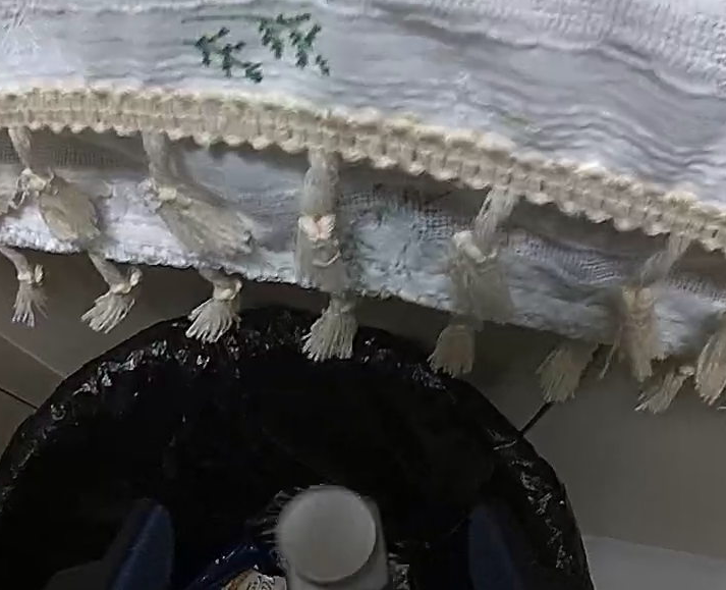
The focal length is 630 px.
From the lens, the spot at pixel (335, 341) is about 6.6 inches away.
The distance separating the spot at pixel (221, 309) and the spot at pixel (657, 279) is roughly 4.3 inches.
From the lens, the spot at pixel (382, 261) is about 5.3 inches away.
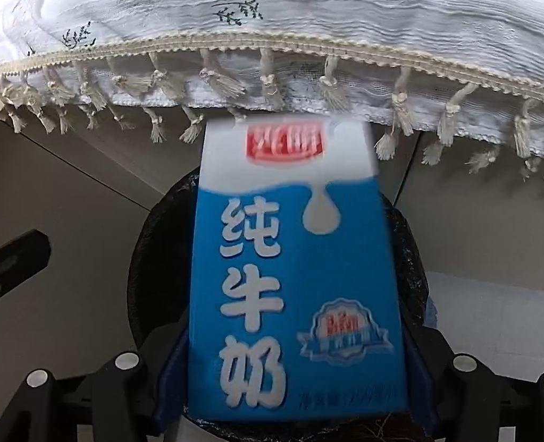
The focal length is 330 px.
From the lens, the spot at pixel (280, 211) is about 4.1 inches away.
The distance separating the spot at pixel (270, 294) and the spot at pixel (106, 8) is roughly 6.3 inches.
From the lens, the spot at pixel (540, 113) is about 4.2 inches away.
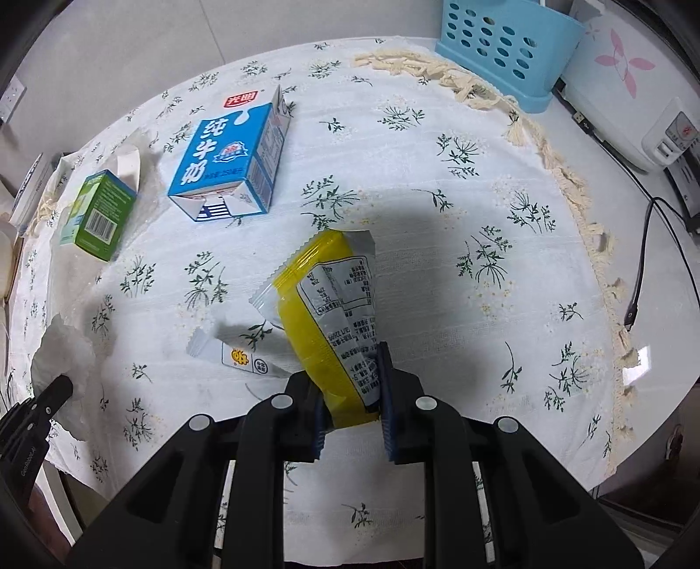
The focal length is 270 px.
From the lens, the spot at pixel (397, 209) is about 6.8 inches away.
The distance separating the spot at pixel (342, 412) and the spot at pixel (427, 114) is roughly 9.3 inches.
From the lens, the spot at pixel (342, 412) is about 3.6 inches away.
